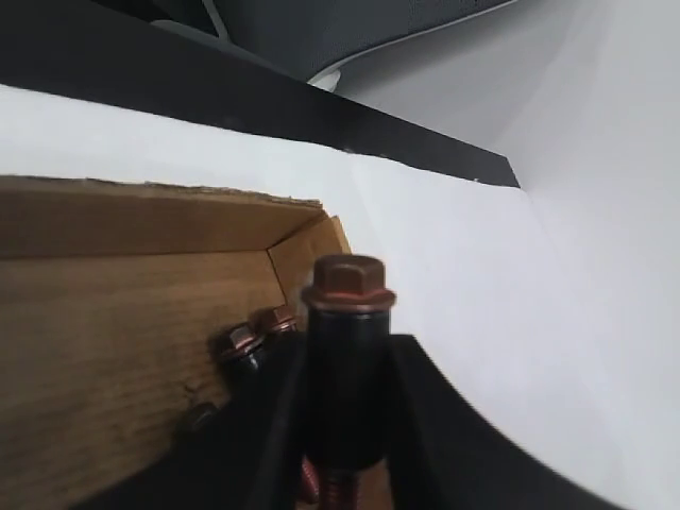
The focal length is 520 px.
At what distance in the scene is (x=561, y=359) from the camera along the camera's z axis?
0.494 meters

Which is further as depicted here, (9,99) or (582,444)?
(582,444)

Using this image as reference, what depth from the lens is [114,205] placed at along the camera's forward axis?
0.162m

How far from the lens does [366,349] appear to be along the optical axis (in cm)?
10.1

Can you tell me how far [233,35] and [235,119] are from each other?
0.560 meters

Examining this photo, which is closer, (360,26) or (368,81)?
(360,26)

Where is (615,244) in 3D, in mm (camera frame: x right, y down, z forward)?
(315, 14, 606)

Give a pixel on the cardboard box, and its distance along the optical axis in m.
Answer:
(139, 227), 0.181 m

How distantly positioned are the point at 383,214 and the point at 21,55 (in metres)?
0.226

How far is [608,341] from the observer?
0.609 metres

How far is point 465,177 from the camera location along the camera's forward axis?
0.525 meters

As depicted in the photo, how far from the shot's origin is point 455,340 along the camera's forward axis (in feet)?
1.186

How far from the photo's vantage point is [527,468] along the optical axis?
2.70 inches

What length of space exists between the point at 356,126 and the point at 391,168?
42 millimetres

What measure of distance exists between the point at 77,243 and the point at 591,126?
0.603m

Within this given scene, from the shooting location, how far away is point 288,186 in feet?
0.969

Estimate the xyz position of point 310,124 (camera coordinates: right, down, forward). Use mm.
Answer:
(-20, -71, 344)

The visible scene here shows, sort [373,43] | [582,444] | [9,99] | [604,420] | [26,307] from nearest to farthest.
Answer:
[26,307]
[9,99]
[582,444]
[604,420]
[373,43]
